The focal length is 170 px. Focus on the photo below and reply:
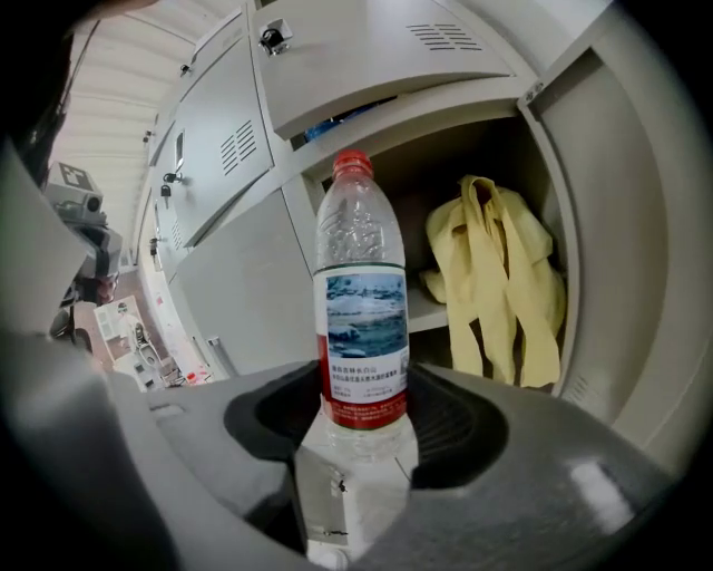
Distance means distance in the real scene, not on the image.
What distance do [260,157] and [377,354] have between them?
0.249m

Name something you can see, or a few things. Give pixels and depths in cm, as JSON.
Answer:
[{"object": "yellow garment", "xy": [495, 279], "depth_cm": 17.8}]

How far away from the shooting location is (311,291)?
0.623 ft

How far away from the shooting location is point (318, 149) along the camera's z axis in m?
0.145

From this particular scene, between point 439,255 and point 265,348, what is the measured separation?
0.921ft

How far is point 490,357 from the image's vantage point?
7.35 inches

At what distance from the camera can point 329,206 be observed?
9.9 centimetres

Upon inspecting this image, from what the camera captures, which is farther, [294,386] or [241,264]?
[241,264]

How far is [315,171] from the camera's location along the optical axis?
162 millimetres

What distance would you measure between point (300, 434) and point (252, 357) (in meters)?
0.214

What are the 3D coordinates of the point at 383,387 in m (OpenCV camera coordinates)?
(0.013, 0.057, 0.082)

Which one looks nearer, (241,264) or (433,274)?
(241,264)

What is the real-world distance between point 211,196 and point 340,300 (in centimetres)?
28.2

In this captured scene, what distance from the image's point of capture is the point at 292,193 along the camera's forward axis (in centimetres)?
16.5

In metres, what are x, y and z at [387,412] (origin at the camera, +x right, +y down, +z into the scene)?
(0.015, 0.073, 0.080)

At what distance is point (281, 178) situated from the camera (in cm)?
16.5

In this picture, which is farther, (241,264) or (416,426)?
(241,264)

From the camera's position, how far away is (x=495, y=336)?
182mm
